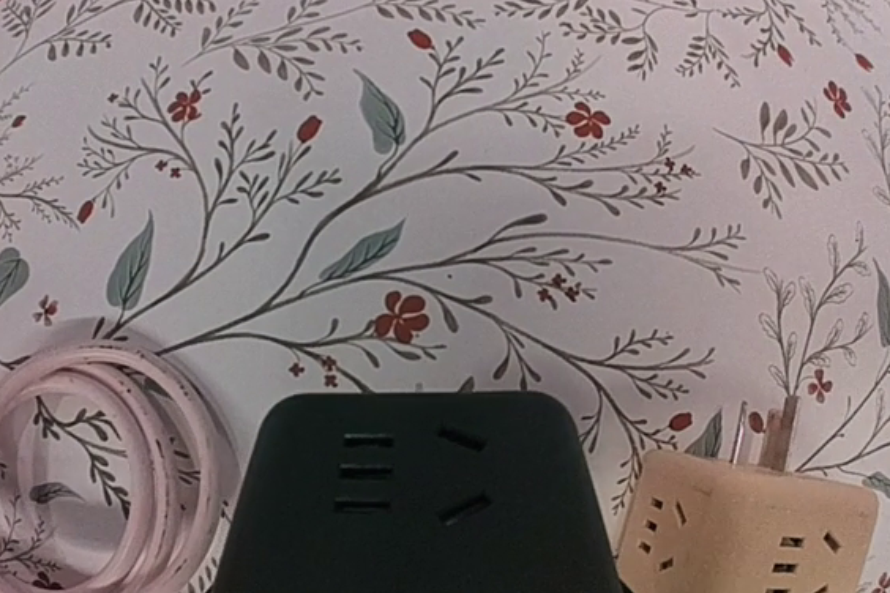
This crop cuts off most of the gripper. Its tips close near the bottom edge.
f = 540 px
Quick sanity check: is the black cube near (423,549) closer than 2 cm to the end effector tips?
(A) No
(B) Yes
(A)
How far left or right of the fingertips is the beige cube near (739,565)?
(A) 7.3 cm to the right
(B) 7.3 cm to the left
(A)
